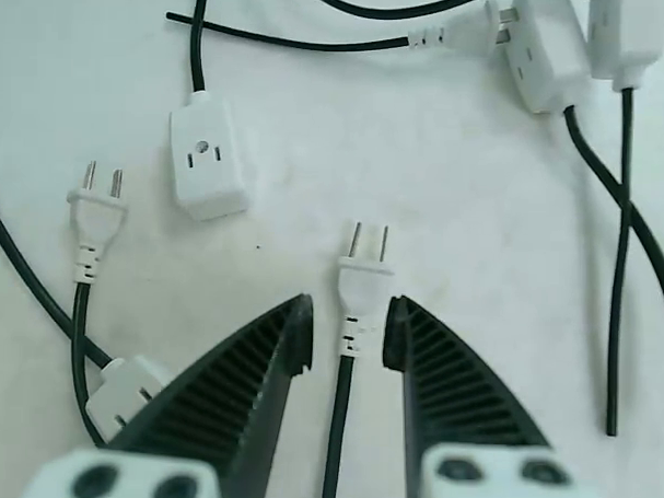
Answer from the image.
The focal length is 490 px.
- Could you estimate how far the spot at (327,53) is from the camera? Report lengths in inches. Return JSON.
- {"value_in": 9.8}
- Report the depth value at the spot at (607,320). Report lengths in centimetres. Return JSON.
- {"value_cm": 18.9}
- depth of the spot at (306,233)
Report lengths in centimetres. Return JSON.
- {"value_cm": 21.6}
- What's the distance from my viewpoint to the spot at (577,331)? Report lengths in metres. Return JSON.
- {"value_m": 0.189}
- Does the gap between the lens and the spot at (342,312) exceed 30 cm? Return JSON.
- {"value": false}
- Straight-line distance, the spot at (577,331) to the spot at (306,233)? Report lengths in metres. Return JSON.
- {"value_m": 0.116}
